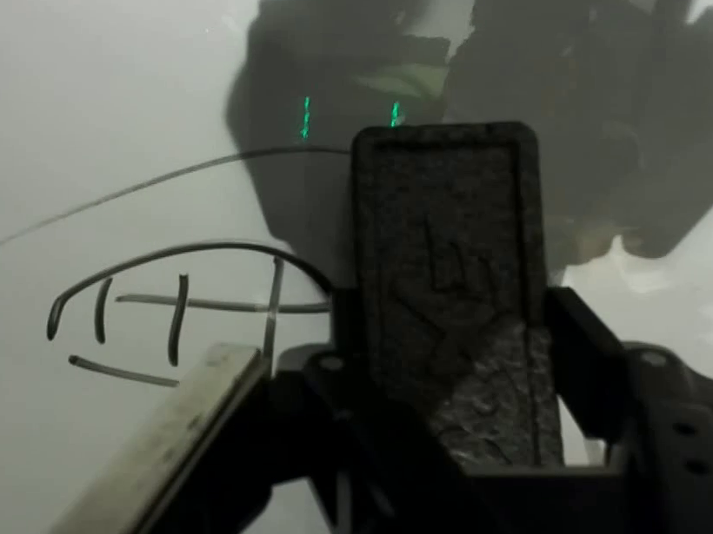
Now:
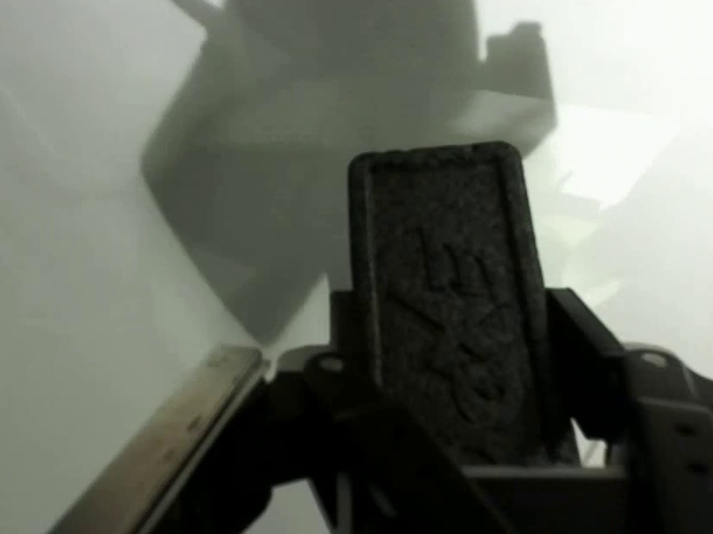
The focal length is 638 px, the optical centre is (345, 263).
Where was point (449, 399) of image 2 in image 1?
moved
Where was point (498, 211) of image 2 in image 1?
moved
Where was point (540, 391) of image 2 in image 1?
moved
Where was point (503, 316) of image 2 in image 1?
moved
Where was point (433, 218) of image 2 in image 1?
moved
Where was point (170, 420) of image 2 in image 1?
on the gripper
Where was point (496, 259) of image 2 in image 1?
moved
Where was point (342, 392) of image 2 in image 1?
on the gripper
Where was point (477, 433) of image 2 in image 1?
moved
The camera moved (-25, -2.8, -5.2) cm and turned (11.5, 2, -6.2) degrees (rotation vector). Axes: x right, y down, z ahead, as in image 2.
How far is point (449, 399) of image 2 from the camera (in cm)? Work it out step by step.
Match in image 1: it moved, so can't triangulate
Depth ≈ 14.8 cm
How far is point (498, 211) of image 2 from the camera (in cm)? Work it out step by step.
Match in image 1: it moved, so can't triangulate
Depth ≈ 16.9 cm
